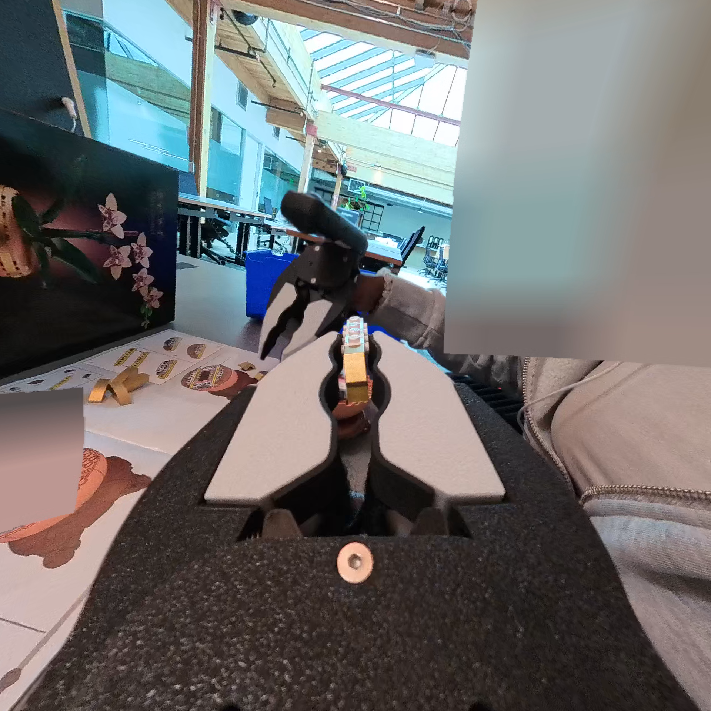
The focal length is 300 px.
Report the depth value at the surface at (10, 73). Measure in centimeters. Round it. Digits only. 29
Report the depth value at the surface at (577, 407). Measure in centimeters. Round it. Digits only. 25
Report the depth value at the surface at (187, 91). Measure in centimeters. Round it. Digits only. 438
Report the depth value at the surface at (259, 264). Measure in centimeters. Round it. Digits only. 45
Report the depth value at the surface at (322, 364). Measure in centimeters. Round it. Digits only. 10
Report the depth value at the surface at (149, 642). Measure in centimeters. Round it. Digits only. 4
